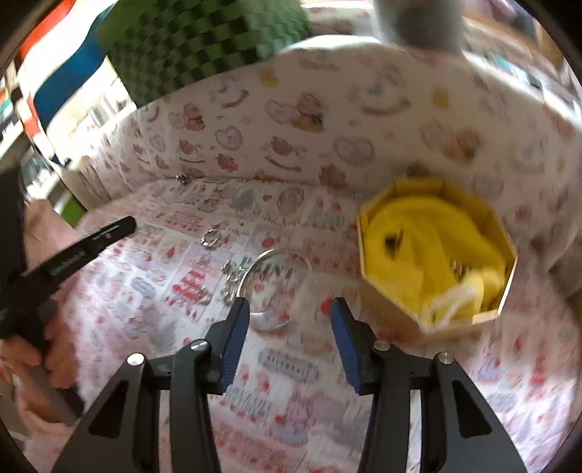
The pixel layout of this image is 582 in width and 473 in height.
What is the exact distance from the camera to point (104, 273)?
240 millimetres

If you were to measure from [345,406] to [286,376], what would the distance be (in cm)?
4.6

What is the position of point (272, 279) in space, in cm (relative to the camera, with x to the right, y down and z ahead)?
(-1.4, 2.8, 18.0)

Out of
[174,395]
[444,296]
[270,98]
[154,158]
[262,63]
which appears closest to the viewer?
[174,395]

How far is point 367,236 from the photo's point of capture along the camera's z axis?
0.15 m

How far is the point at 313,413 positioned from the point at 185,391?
0.332 feet

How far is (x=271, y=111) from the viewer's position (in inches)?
6.75

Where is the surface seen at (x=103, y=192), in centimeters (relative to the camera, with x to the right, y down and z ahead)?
(-49.9, -14.3, 43.2)

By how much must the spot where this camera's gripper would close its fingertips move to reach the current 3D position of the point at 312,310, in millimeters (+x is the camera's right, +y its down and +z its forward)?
(16, 11, 28)

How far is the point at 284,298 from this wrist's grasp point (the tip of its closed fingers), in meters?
0.04

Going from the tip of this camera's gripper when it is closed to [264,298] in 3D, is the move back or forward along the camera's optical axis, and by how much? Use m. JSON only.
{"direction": "forward", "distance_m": 0.042}

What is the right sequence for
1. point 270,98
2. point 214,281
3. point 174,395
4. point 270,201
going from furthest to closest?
1. point 270,201
2. point 214,281
3. point 270,98
4. point 174,395

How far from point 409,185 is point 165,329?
0.25 meters

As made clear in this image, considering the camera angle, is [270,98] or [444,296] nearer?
[444,296]

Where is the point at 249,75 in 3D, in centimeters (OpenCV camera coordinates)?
(-3.3, -14.1, 14.4)

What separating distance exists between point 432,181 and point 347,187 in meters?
0.09

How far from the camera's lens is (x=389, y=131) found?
5.83 inches

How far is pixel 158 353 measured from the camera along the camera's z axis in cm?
15.8

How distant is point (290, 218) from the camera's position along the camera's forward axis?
0.700 feet

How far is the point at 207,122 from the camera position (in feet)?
0.67

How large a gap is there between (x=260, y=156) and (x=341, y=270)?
0.15 m

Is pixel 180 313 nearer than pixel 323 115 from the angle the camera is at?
No

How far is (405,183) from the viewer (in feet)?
0.52

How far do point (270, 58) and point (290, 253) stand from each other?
0.17 meters

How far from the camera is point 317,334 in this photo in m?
0.15

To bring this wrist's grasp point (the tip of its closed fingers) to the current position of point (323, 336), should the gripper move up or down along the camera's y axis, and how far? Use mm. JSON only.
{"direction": "down", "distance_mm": 26}

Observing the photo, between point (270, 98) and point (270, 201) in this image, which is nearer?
point (270, 98)
